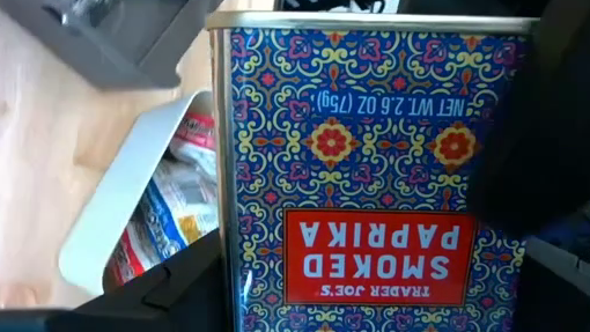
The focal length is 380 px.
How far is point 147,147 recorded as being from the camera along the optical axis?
32.1 cm

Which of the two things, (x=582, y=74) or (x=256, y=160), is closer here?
(x=582, y=74)

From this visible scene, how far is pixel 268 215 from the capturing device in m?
0.07

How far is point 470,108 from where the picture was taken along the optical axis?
6.2 cm

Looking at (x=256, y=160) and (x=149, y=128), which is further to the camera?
(x=149, y=128)

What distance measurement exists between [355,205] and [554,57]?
38mm

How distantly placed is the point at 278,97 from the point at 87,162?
32.3cm

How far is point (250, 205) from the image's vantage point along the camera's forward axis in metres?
0.07

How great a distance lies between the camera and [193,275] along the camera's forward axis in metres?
0.07

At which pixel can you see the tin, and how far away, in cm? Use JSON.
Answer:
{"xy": [366, 184], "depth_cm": 6.7}

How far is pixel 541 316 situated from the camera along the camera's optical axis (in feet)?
0.22

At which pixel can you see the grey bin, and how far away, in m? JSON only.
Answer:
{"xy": [122, 22], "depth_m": 0.361}

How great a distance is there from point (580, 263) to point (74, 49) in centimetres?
34.5

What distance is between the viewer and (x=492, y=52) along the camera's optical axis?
6.0 centimetres

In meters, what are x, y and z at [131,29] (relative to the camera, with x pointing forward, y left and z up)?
(0.369, 0.157, 0.131)

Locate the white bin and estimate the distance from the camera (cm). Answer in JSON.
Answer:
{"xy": [156, 207], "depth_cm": 32.3}

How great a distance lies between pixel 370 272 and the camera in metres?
0.07

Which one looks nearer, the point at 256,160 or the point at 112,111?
the point at 256,160

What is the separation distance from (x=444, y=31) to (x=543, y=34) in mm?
14

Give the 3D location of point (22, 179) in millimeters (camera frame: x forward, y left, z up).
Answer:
(297, 206, -11)
